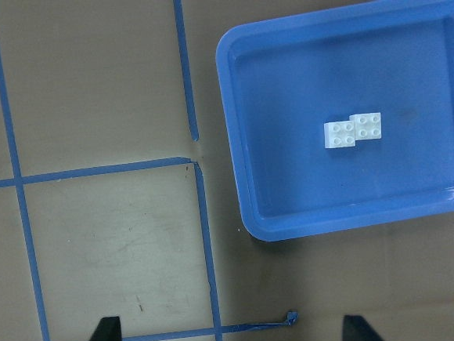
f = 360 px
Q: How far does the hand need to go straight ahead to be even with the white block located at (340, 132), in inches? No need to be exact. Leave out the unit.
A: 12
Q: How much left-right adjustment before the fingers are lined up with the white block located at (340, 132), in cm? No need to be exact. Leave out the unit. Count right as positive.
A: 16
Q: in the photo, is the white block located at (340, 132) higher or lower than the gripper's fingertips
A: higher
